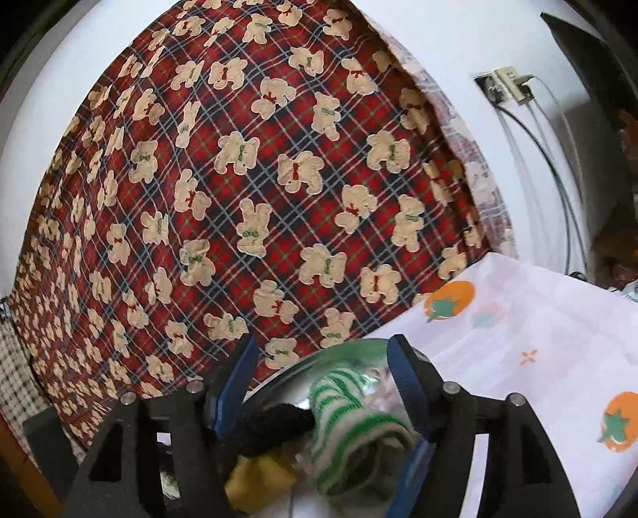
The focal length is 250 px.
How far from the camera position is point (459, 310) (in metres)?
0.31

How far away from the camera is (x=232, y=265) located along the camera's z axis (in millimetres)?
353

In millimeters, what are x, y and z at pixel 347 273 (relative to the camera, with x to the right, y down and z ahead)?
(39, -1, 378)

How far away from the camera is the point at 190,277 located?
0.34 meters

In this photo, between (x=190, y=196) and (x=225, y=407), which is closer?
(x=225, y=407)

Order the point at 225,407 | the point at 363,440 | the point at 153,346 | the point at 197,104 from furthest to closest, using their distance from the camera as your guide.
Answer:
the point at 153,346 → the point at 197,104 → the point at 363,440 → the point at 225,407

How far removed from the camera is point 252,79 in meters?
0.27

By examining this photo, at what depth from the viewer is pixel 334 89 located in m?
0.31

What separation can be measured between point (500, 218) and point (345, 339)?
1.100ft

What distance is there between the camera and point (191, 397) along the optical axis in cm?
6.6

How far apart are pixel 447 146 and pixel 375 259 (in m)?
0.21

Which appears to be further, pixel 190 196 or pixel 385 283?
pixel 385 283

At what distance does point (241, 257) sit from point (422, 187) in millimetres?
298

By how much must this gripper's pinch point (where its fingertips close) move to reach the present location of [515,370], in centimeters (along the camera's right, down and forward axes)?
(18.2, 5.4, 3.5)

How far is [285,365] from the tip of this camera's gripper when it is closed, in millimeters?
322

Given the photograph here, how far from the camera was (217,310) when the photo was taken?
369 millimetres

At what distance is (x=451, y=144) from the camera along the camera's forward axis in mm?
283

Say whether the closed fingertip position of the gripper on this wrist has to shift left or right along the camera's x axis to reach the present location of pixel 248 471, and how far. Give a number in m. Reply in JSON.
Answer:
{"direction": "left", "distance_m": 0.061}

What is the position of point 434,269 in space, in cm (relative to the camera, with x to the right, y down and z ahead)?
(18.9, -0.9, 38.1)

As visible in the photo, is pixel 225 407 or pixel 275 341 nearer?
pixel 225 407

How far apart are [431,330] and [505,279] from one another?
13.6 cm

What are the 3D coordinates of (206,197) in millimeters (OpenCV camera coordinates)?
(-167, -112, 317)

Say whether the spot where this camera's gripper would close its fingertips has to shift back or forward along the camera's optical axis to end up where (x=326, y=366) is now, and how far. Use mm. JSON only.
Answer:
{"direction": "forward", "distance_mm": 166}

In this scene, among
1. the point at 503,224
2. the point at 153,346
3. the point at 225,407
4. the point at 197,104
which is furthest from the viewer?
the point at 153,346

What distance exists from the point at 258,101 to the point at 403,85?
22.1cm

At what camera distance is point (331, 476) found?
11.1 cm

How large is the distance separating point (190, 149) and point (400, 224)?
0.35 m
